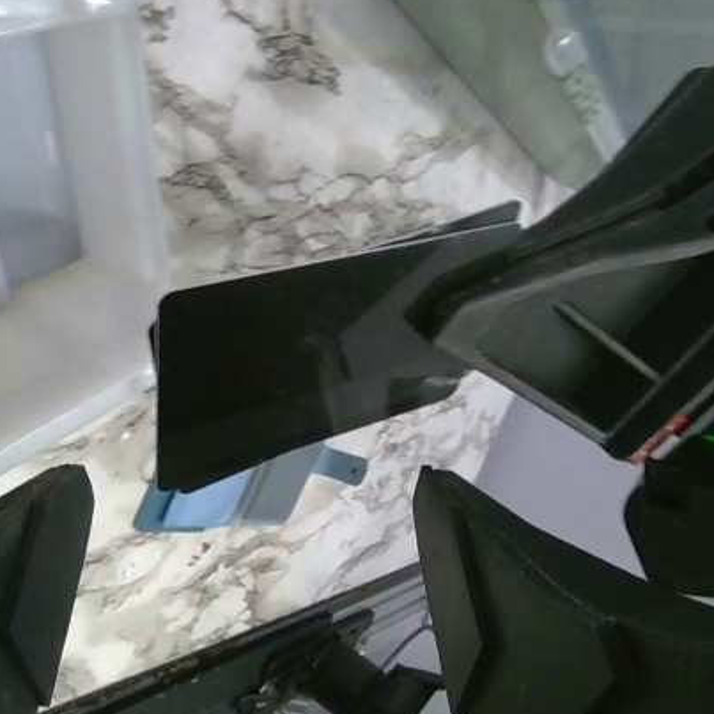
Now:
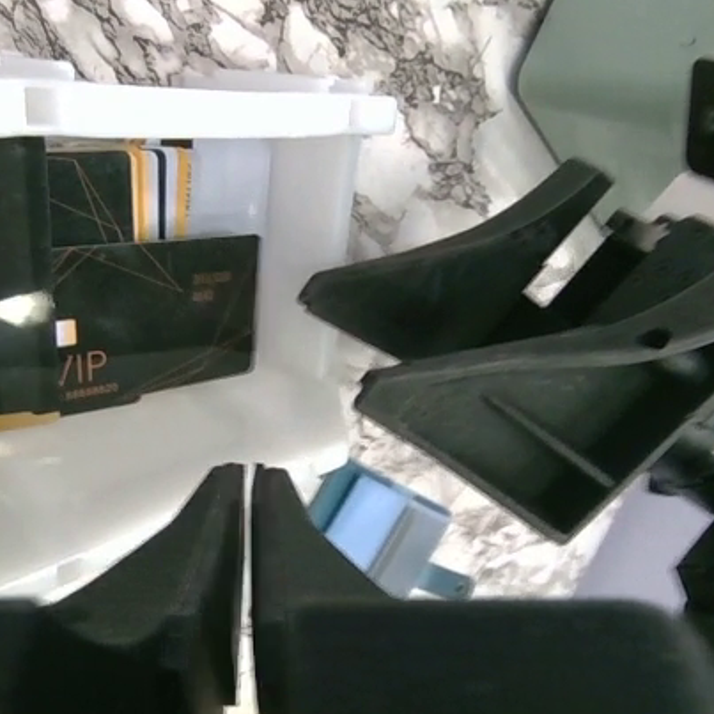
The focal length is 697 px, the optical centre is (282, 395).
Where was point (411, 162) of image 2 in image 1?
[236, 40]
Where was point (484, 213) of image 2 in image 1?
[333, 88]
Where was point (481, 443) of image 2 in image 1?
moved
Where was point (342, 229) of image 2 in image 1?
[137, 134]
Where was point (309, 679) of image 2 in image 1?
on the gripper
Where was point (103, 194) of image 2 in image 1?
out of view
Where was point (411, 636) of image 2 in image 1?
on the gripper
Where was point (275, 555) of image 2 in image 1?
on the gripper
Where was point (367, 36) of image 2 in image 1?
out of view
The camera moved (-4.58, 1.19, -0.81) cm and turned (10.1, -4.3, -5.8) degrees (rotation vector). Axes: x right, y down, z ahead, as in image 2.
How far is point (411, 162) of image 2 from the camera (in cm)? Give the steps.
Match in image 1: (236, 40)
Lens distortion: small
With the camera's turn undone = (236, 40) rotated by (-10.1, 4.3, 5.8) degrees = (317, 183)
Disparity in x = 317 - 411 = -94 px
Pixels from centre = 317 - 282 = 35 px
Depth = (focal length · move right - pixels from centre · move ahead) / disparity = (697 · (-4.58) - 35 · (-0.81)) / (-94) = (-3192.26 - (-28.35)) / (-94) = -3163.91 / (-94) = 33.7 cm
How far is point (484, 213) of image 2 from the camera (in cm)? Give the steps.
Match in image 1: (333, 88)
Lens distortion: small
With the camera's turn undone = (333, 88) rotated by (-10.1, 4.3, 5.8) degrees = (405, 232)
Disparity in x = 405 - 484 = -79 px
Pixels from centre = 405 - 282 = 123 px
Depth = (focal length · move right - pixels from centre · move ahead) / disparity = (697 · (-4.58) - 123 · (-0.81)) / (-79) = (-3192.26 - (-99.63)) / (-79) = -3092.63 / (-79) = 39.1 cm
